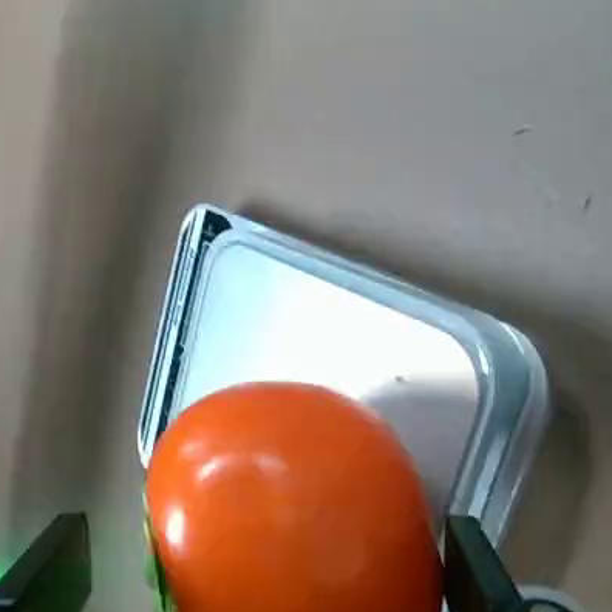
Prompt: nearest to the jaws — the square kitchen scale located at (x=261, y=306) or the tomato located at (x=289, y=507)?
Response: The tomato

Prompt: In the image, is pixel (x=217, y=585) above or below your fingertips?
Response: Below

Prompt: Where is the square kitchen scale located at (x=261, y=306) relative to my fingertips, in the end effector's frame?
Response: Left by 0.007 m / up by 0.047 m / forward by 0.077 m

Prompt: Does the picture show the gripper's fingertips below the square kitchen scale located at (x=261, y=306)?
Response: Yes

